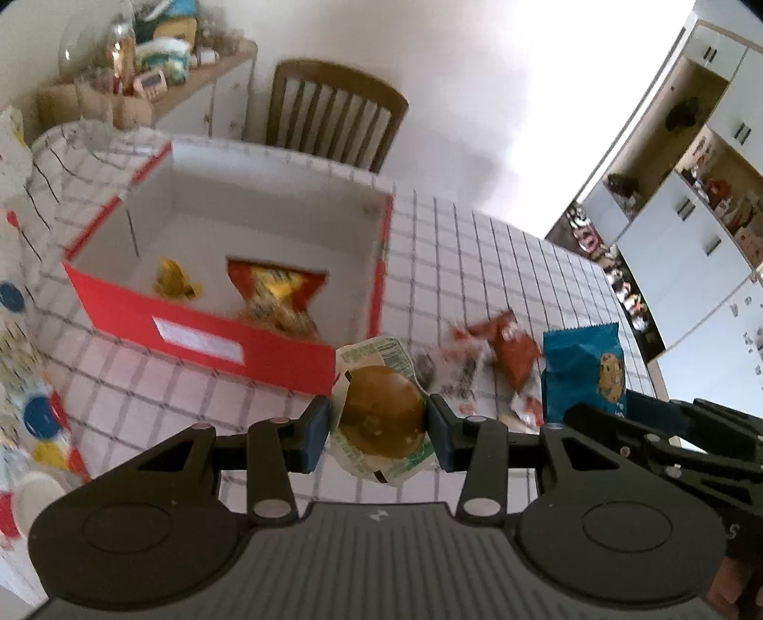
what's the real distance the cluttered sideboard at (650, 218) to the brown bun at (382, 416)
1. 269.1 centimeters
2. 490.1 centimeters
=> 1
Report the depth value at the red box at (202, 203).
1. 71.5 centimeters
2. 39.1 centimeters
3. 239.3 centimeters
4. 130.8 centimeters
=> 2
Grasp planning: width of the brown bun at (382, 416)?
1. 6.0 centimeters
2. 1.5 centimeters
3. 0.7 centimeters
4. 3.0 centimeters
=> 4
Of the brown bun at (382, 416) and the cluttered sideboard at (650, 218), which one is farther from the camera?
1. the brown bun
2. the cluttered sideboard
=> 2
